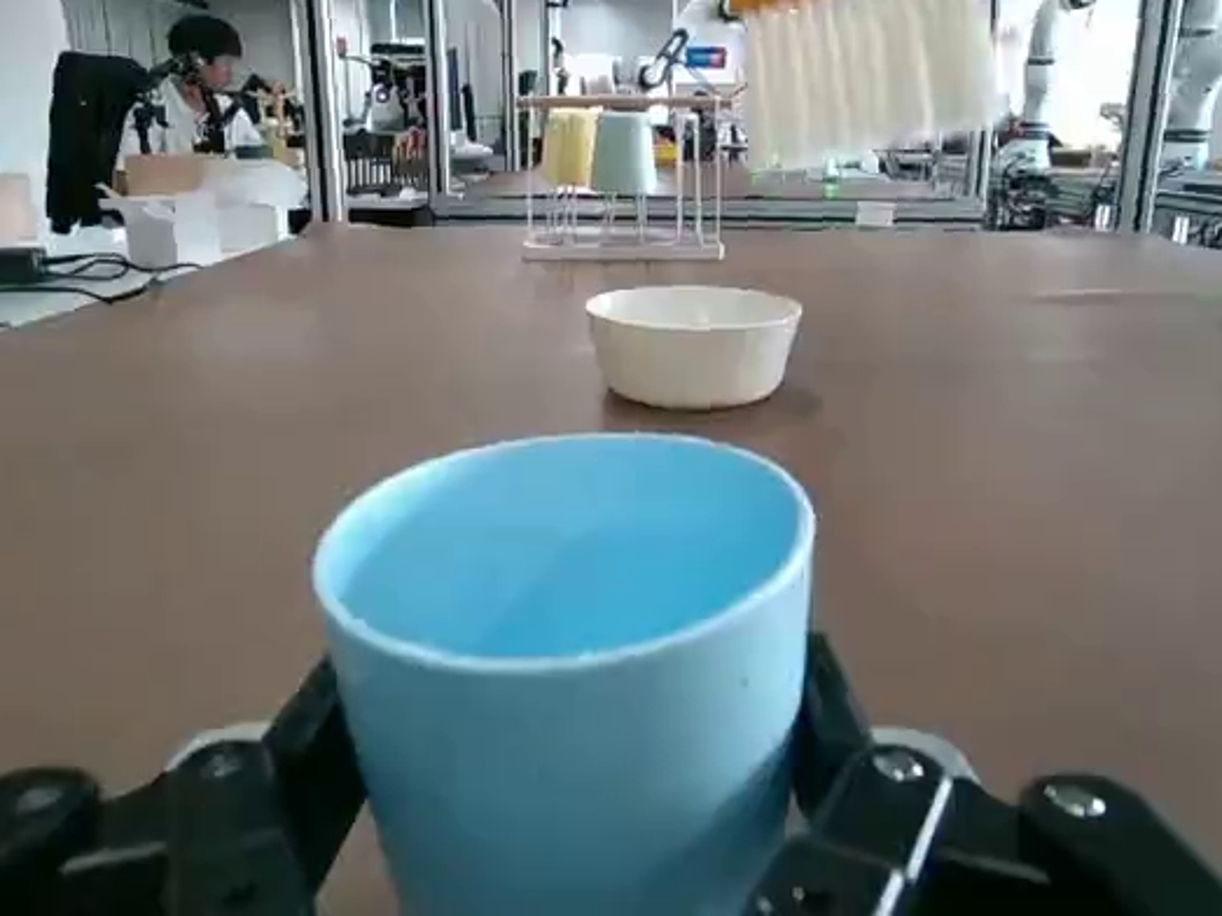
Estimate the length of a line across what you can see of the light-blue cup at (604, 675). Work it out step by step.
Physical size ≈ 5.7 cm
Edge pixels: (339, 675), (802, 675)
Apparent size = 802 - 339 = 463 px
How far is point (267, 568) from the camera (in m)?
0.30
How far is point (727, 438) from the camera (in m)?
0.43
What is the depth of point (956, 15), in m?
0.31
